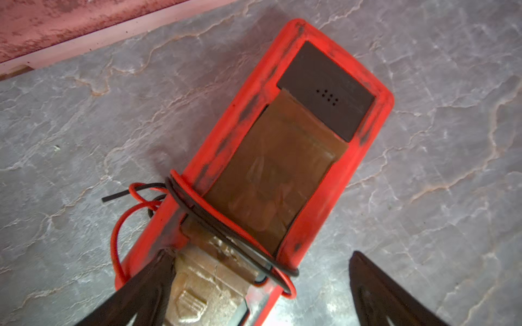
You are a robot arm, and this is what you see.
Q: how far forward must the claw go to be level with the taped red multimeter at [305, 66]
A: 2.0 in.
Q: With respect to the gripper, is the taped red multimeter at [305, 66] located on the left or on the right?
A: Right.
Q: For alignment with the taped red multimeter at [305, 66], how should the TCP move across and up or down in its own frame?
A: 1.0 in to the right; 3.4 in up.
